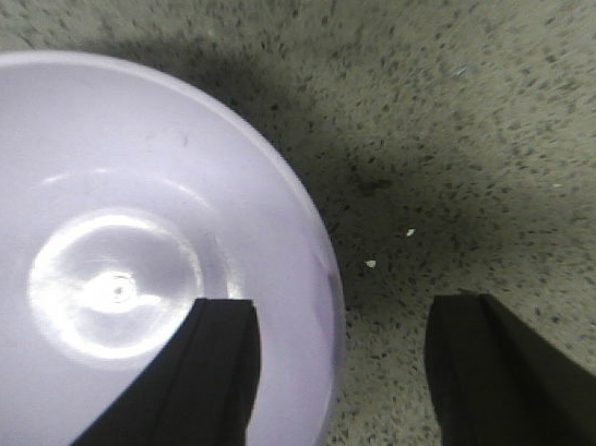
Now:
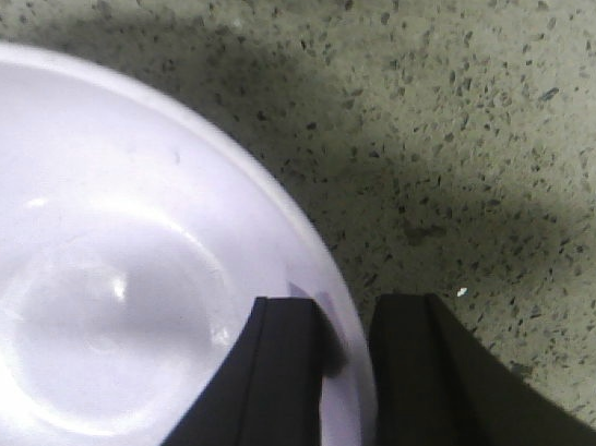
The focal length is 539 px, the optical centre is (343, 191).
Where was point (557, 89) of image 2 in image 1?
[467, 64]
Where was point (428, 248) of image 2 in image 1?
[378, 198]
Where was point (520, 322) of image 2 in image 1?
[461, 254]
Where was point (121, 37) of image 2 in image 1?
[122, 51]
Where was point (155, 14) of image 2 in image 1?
[147, 31]
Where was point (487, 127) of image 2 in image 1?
[415, 98]
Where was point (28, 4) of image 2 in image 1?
[51, 32]
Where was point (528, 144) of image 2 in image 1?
[450, 109]
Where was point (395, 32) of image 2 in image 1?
[334, 30]
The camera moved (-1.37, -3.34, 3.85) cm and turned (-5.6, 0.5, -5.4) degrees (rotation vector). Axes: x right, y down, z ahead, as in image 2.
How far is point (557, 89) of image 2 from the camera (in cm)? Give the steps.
Same point in image 1: (467, 64)
Lens distortion: small
Without the rotation = (467, 64) rotated by (5.6, -0.5, 5.4) degrees = (480, 20)
Shift in x = 480 - 557 = -77 px
Pixels from centre = 480 - 343 = 137 px
Depth = (focal length * move right - pixels from centre * move ahead) / shift = (539 * (-1.37) - 137 * 3.85) / (-77) = (-738.43 - 527.45) / (-77) = -1265.88 / (-77) = 16.4 cm
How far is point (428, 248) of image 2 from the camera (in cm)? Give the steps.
Same point in image 1: (378, 198)
Lens distortion: small
Without the rotation = (378, 198) rotated by (5.6, -0.5, 5.4) degrees = (375, 148)
Shift in y = 148 - 248 = -100 px
Pixels from centre = 148 - 191 = -43 px
Depth = (focal length * move down - pixels from centre * move ahead) / shift = (539 * (-3.34) - (-43) * 3.85) / (-100) = (-1800.26 - (-165.55)) / (-100) = -1634.71 / (-100) = 16.3 cm
